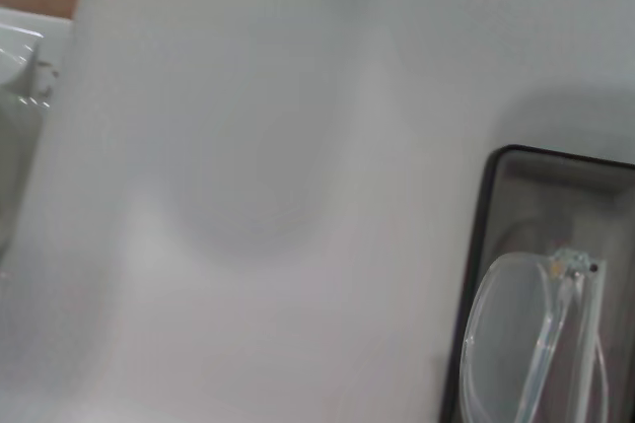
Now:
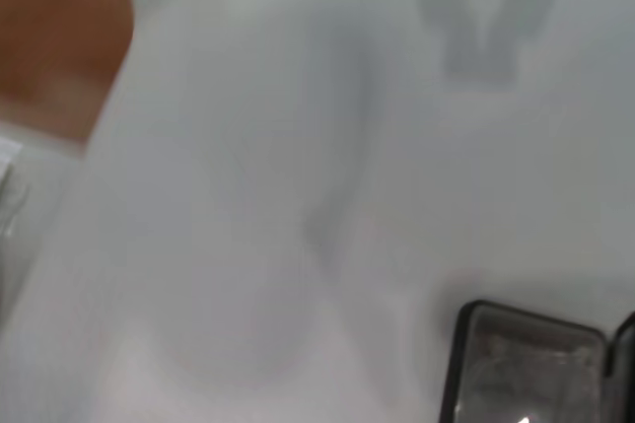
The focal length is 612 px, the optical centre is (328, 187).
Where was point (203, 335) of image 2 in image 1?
[225, 203]
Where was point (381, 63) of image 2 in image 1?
out of view
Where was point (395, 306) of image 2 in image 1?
[425, 162]
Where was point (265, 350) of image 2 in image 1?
[290, 215]
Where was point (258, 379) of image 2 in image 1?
[285, 244]
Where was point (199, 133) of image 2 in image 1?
out of view
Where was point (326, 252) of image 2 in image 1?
[347, 108]
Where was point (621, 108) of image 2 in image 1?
out of view
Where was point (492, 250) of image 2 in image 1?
[536, 91]
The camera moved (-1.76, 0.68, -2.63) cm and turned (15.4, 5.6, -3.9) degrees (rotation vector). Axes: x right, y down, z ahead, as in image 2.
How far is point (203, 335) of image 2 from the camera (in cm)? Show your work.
Same point in image 1: (225, 203)
Lens distortion: small
Without the rotation = (225, 203) rotated by (-15.4, -5.6, 3.9) degrees = (149, 365)
Parallax in x = 149 − 203 = -54 px
Pixels from centre = 149 − 328 = -179 px
Depth = (focal length × move right − pixels from centre × move ahead) / parallax = (612 × (-1.76) − (-179) × (-2.63)) / (-54) = (-1077.12 − 470.77) / (-54) = -1547.89 / (-54) = 28.7 cm
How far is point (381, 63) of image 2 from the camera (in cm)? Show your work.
Same point in image 1: out of view, so can't triangulate
Depth by eye ≈ 33.4 cm
